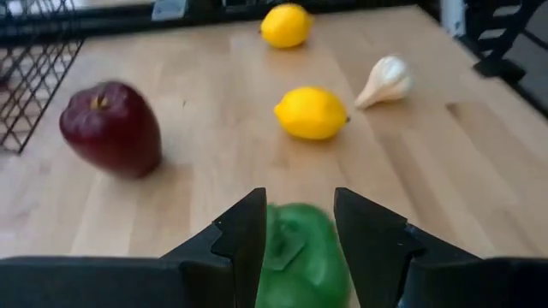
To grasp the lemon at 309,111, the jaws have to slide right.
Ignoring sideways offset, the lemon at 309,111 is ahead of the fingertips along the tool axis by 6 in.
